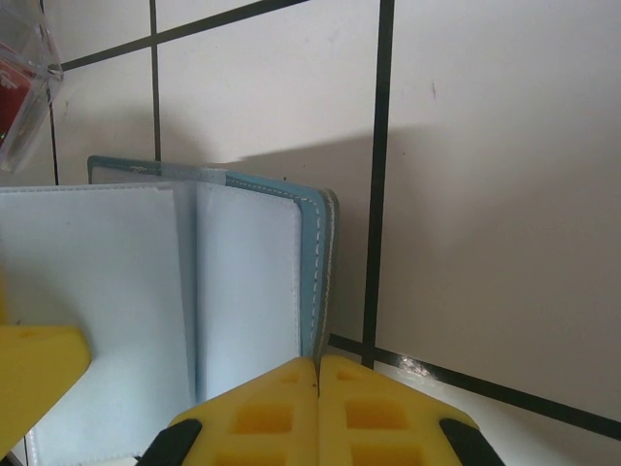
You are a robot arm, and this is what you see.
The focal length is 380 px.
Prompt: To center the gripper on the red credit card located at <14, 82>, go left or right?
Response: left

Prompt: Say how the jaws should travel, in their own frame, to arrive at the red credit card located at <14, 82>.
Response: 15.7 centimetres left, 5.6 centimetres up and 14.4 centimetres forward

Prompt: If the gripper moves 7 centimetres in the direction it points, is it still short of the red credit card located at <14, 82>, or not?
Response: yes

